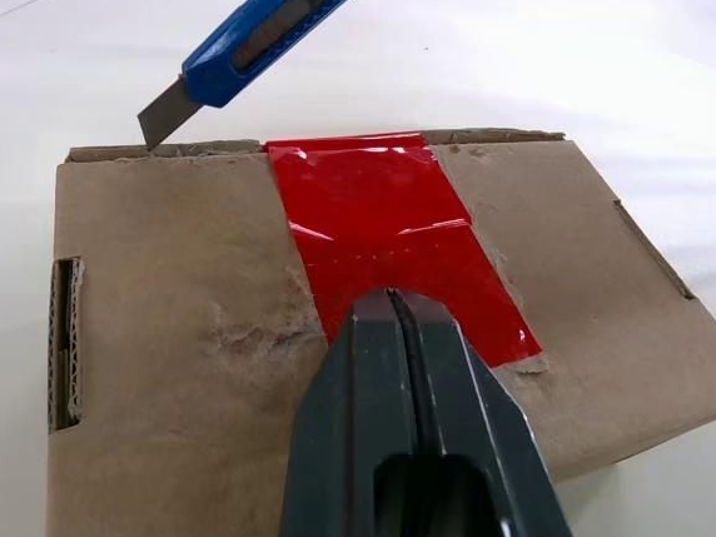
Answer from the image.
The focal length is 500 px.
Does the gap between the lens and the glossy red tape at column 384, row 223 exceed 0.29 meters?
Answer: no
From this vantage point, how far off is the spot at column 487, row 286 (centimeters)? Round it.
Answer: 12 centimeters
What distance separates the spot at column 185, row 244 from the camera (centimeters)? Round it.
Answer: 11 centimeters
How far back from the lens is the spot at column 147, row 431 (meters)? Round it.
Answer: 0.08 meters
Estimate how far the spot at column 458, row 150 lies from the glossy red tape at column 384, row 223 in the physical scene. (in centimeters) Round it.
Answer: 4 centimeters
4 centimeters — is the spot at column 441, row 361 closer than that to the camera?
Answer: no
